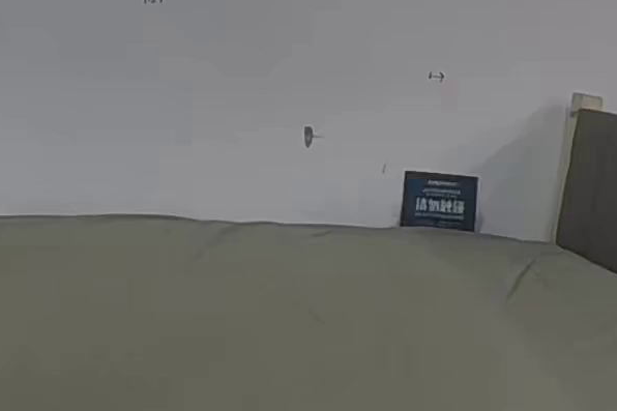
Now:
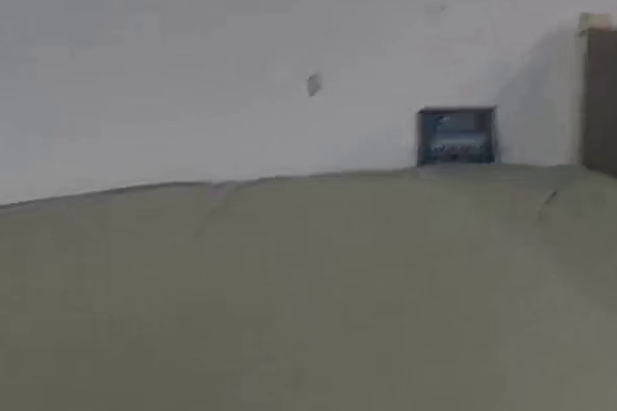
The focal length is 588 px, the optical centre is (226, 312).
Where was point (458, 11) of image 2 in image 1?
[455, 81]
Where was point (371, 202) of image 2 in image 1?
[350, 257]
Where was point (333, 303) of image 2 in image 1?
[306, 354]
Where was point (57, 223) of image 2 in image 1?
[43, 240]
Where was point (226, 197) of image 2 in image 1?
[210, 235]
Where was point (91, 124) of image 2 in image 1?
[87, 147]
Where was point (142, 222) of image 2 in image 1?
[127, 250]
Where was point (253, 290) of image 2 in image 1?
[230, 332]
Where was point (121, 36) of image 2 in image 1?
[128, 65]
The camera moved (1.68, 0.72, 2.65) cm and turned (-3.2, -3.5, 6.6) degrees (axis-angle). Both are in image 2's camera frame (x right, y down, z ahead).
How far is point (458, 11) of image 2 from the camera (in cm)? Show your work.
Match in image 1: (455, 81)
Lens distortion: too large to triangulate
Depth by eye ≈ 105.3 cm
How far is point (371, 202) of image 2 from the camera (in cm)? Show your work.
Match in image 1: (350, 257)
Lens distortion: small
Without the rotation = (350, 257) rotated by (3.2, 3.5, -6.6) degrees = (380, 206)
Disparity in x = 380 - 371 = 9 px, too small to triangulate
Depth by eye ≈ 93.4 cm
